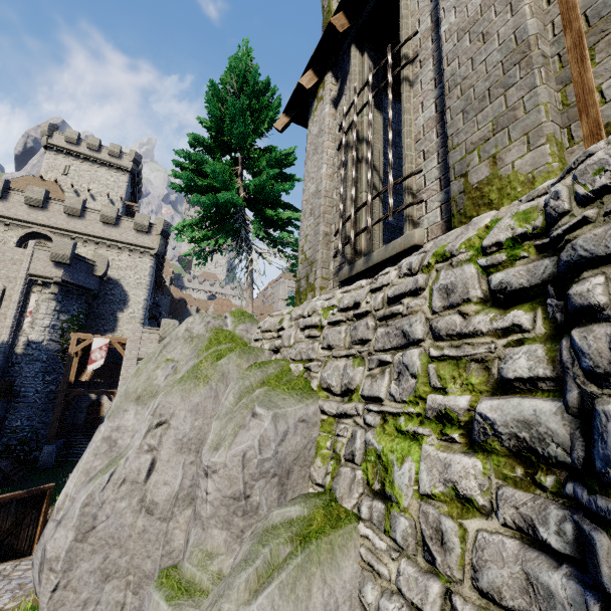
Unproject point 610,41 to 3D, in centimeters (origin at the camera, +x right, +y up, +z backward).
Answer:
(231, 200, -245)

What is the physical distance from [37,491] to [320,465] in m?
11.4

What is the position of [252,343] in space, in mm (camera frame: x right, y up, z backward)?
(-1095, -786, -6681)

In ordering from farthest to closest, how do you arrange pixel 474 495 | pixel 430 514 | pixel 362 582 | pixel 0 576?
pixel 0 576 → pixel 362 582 → pixel 430 514 → pixel 474 495

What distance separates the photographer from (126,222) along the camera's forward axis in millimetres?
33799

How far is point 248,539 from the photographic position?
303 centimetres

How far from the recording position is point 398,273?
366 centimetres

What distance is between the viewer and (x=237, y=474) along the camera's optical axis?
3.38 metres

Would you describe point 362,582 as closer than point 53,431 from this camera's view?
Yes

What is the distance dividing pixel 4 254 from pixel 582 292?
116 feet

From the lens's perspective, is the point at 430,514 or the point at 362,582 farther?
the point at 362,582

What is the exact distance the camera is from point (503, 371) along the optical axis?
2008 millimetres

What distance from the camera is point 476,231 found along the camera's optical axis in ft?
8.83

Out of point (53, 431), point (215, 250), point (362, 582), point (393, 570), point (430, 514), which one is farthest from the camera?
point (53, 431)

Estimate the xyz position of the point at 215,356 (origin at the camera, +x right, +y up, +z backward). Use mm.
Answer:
(-1508, -854, -5398)

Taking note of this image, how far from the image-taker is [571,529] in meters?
1.46

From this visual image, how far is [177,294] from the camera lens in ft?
233

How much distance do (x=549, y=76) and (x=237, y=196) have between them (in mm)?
10424

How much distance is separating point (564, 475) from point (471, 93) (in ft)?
11.6

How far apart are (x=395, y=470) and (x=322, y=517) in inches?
35.9

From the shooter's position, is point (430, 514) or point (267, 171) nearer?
point (430, 514)

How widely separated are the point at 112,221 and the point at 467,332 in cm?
3797

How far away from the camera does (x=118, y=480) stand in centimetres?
399
